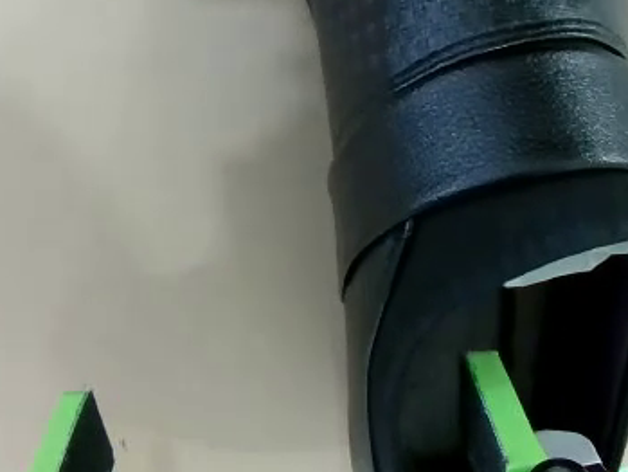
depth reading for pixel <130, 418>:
8.6 inches
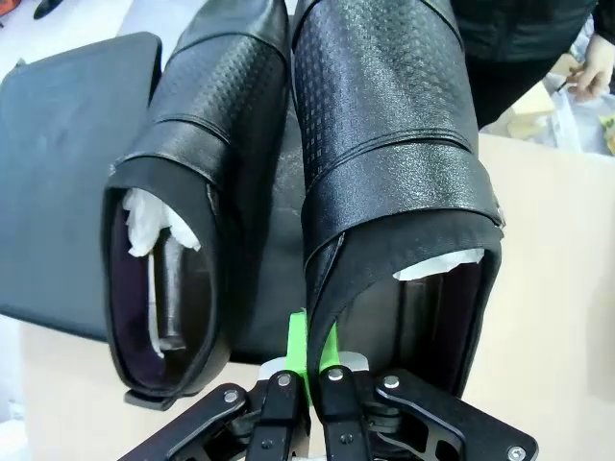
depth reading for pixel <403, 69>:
4.2 inches
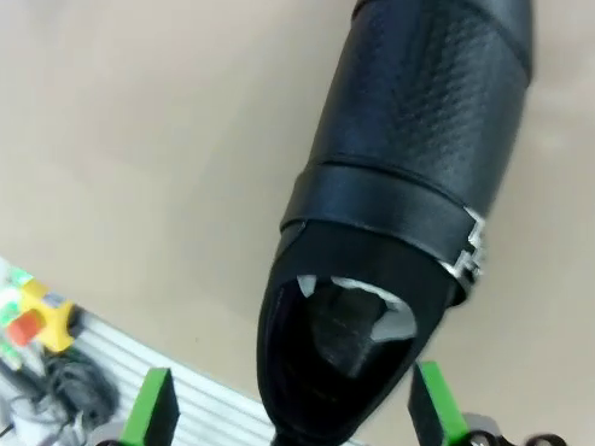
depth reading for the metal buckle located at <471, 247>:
5.9 inches
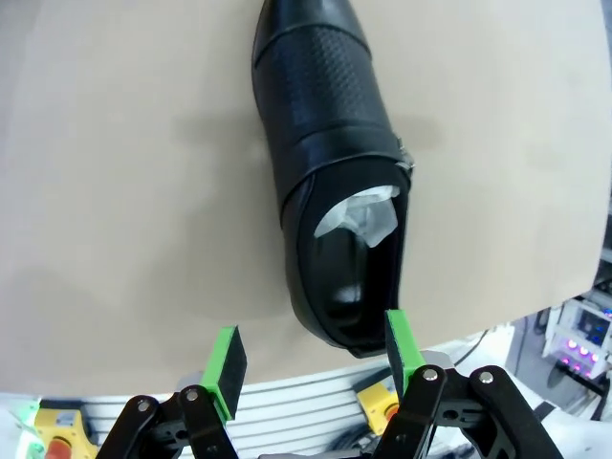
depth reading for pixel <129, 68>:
7.9 inches
